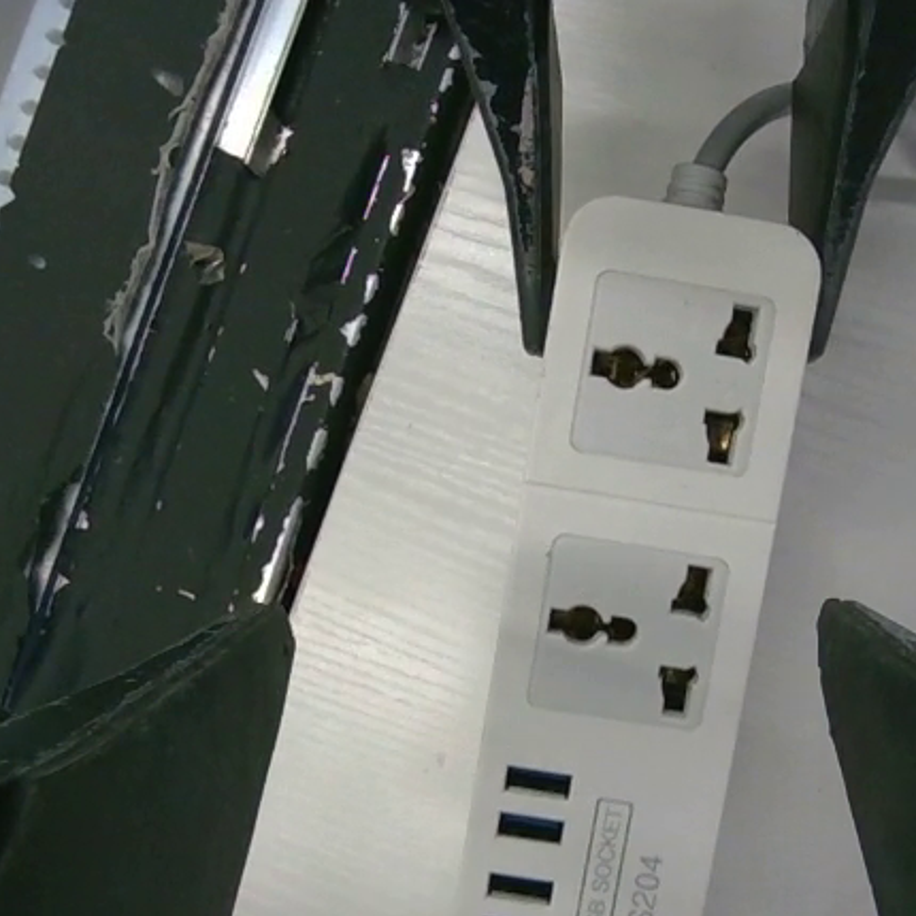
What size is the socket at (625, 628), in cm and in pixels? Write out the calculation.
Actual size ≈ 3.3 cm
Edge pixels: (611, 719), (639, 548)
Apparent size = √((639 - 611)² + (719 - 548)²) = 173 px
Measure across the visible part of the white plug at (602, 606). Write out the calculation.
Actual size ≈ 4.8 cm
Edge pixels: (507, 590), (755, 632)
Apparent size = √((755 - 507)² + (632 - 590)²) = 252 px
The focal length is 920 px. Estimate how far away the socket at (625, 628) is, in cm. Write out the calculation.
Depth = focal length × actual size / apparent size = 920 × 3.3 / 173 = 17.5 cm
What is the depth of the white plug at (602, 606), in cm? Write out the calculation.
Depth = focal length × actual size / apparent size = 920 × 4.8 / 252 = 17.5 cm
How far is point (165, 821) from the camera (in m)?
0.102
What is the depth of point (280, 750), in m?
0.246
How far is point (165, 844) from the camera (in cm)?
10.2
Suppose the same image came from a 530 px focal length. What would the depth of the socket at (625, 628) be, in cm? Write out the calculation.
Depth = focal length × actual size / apparent size = 530 × 3.3 / 173 = 10.1 cm
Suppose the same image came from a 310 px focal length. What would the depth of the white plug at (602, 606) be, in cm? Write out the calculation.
Depth = focal length × actual size / apparent size = 310 × 4.8 / 252 = 5.9 cm
